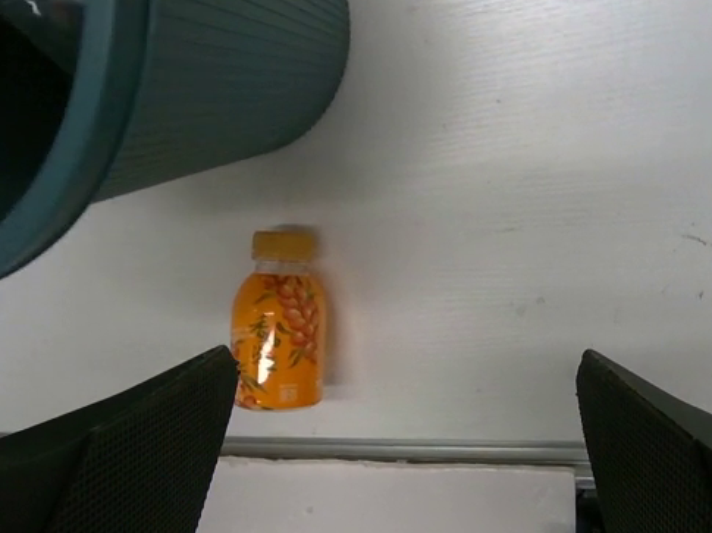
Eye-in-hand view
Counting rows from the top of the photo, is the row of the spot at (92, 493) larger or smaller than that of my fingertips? Larger.
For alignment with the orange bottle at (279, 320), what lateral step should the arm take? Left by 9.1 cm.
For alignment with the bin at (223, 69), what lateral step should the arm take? Left by 7.0 cm.
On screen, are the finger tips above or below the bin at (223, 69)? Below.
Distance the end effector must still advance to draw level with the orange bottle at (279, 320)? Roughly 14.1 cm.
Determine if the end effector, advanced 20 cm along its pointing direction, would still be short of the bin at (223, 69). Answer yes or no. No.
